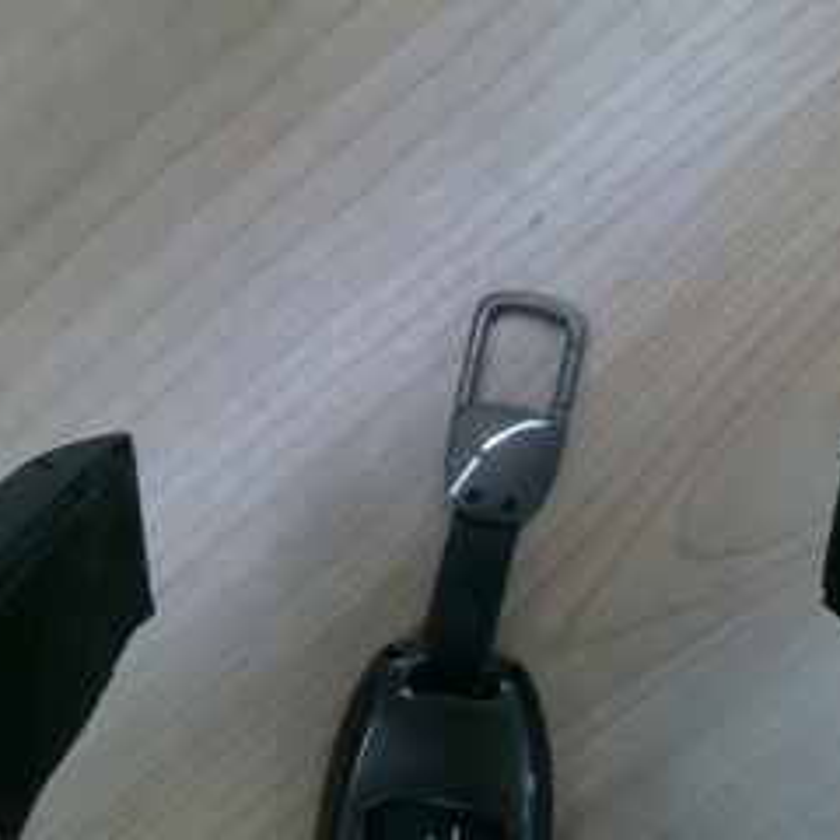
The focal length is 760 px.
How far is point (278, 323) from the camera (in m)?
0.15
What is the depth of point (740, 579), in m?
0.14
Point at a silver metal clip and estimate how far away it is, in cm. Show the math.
Position in the image: (509, 442)
Endpoints: (489, 521), (537, 295)
Size in pixels = √((537 − 489)² + (521 − 295)²) = 231 px
Physical size ≈ 4.4 cm
Distance from the camera = focal length × physical size / size in pixels = 760 × 4.4 / 231 = 14.5 cm
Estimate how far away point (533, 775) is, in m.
0.13
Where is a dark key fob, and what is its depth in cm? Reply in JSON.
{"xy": [442, 761], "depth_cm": 13.1}
